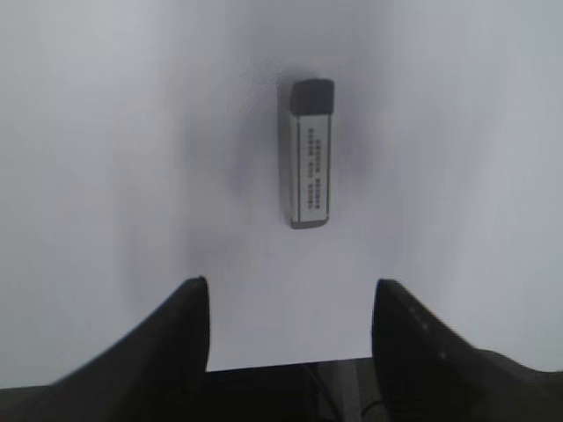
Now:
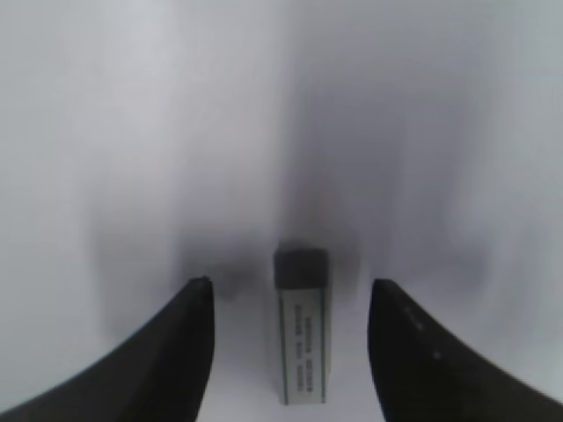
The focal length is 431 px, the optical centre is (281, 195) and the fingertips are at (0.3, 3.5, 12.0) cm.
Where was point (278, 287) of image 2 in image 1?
[295, 113]
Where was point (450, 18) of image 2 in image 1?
out of view
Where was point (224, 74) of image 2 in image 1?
out of view
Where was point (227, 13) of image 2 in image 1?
out of view
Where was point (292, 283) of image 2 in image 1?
[306, 109]
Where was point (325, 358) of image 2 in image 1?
[329, 179]
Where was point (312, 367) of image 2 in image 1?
[320, 186]
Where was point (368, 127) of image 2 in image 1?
out of view
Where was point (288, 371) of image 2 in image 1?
[302, 188]
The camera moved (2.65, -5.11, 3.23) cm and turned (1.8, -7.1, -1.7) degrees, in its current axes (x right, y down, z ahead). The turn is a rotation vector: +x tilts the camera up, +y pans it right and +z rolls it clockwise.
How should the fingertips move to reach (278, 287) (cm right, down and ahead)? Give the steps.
In image 1: (295, 113)
Lens distortion: small
Corrected for the turn = (295, 113) rotated by (-1.8, 7.1, 1.7) degrees = (351, 127)
Shift in y = 127 - 287 = -160 px
Pixels from centre = 127 - 195 = -68 px
Depth = (focal length * move down - pixels from centre * move ahead) / shift = (431 * (-5.11) - (-68) * 3.23) / (-160) = (-2202.41 - (-219.64)) / (-160) = -1982.77 / (-160) = 12.4 cm
Right of the camera = (x - centre x) * depth / focal length = (278 - 281) * 12.4 / 431 = -0.1 cm
Down from the camera = (y - centre y) * depth / focal length = (287 - 195) * 12.4 / 431 = 2.6 cm
Offset = (right, down, depth) - fingertips = (-0.1, 2.6, 12.4) - (0.3, 3.5, 12.0) = (-0.4, -0.9, 0.4) cm
If I closed now, would that point be between the fingertips? maybe
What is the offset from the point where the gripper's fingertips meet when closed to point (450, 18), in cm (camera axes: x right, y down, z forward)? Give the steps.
In image 1: out of view, so can't triangulate
Estimated depth: about 10.2 cm
Right of the camera = (x - centre x) * depth / focal length = (450 - 281) * 10.2 / 431 = 4.0 cm
Down from the camera = (y - centre y) * depth / focal length = (18 - 195) * 10.2 / 431 = -4.2 cm
Offset = (right, down, depth) - fingertips = (4.0, -4.2, 10.2) - (0.3, 3.5, 12.0) = (3.7, -7.7, -1.8) cm
If I closed now, would that point be between the fingertips? no
